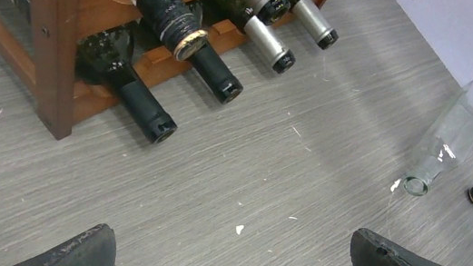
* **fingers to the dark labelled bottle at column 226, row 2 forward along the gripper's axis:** 37.2 centimetres.
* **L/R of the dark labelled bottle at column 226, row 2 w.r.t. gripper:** Left.
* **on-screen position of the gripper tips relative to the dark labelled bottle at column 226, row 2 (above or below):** Below.
